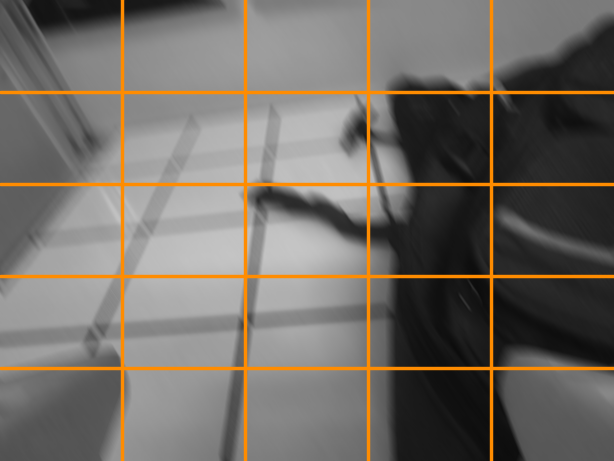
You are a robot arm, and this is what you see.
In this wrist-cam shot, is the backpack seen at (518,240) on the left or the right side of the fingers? right
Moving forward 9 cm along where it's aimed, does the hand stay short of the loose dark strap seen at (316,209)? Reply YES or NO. YES
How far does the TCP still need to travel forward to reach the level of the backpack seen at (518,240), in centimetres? 8.1
